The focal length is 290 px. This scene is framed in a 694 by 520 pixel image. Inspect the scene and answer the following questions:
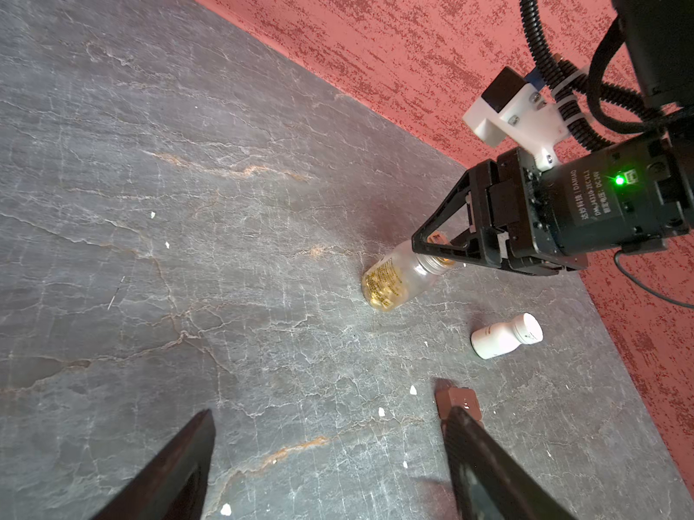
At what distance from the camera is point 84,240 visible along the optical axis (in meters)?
0.203

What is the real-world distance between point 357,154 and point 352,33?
0.650 ft

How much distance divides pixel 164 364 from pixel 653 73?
1.038 feet

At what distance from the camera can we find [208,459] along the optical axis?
0.290 ft

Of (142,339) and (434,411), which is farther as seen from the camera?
(434,411)

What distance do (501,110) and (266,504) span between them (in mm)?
315

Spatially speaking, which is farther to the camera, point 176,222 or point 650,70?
point 176,222

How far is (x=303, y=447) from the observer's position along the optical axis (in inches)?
8.78

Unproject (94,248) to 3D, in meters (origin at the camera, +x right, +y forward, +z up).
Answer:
(-0.186, 0.204, 0.008)

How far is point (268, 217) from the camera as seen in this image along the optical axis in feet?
1.003

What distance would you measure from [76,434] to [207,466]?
137 millimetres

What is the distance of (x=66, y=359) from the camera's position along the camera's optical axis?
0.556ft

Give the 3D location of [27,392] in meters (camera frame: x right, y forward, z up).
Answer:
(-0.180, 0.154, -0.070)

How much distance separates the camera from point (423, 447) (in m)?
0.282

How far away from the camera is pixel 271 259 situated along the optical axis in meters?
0.284

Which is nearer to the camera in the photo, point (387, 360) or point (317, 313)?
point (317, 313)

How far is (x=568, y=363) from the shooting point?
51.3 cm

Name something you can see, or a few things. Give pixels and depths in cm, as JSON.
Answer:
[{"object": "white bottle", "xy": [505, 336], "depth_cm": 36.2}]
